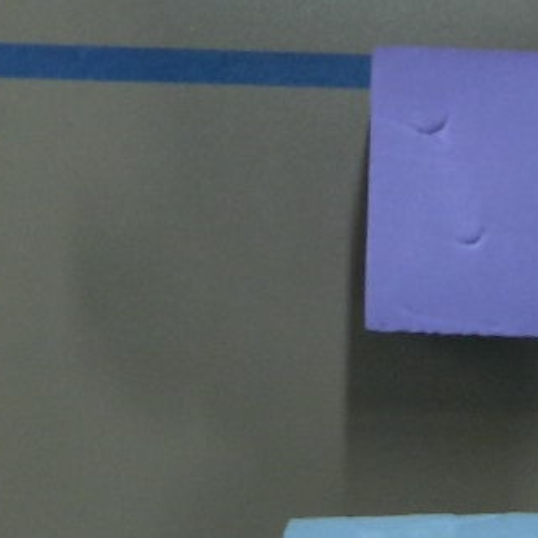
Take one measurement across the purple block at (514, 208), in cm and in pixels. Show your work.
Actual size ≈ 5.9 cm
Edge pixels: (511, 335), (519, 54)
Size in pixels = √((519 − 511)² + (335 − 54)²) = 281 px
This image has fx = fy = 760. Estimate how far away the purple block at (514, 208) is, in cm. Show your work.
Depth = focal length × actual size / size in pixels = 760 × 5.9 / 281 = 16.0 cm
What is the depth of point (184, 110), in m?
0.218
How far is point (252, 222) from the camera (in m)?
0.217
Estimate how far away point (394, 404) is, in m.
0.216
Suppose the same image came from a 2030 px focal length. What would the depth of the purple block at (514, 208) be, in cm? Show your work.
Depth = focal length × actual size / size in pixels = 2030 × 5.9 / 281 = 42.6 cm
